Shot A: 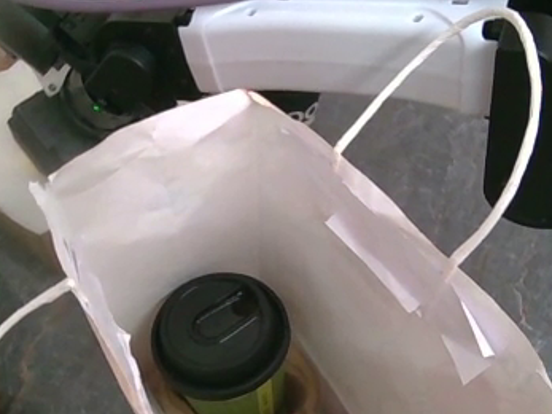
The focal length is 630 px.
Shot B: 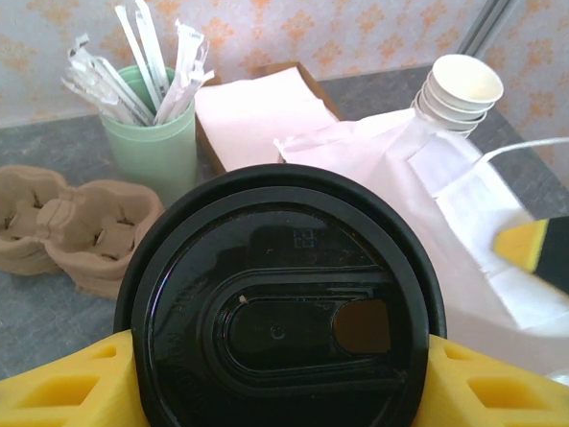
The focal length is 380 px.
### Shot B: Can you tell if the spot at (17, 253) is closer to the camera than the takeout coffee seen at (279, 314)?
Nope.

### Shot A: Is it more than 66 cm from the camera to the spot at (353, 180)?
Nope.

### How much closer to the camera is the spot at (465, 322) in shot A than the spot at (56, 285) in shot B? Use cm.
18.5 cm.

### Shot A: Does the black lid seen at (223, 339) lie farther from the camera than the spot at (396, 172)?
Nope.

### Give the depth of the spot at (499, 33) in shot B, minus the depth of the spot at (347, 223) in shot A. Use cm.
46.5 cm.

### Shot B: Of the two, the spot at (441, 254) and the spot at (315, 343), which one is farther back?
The spot at (441, 254).

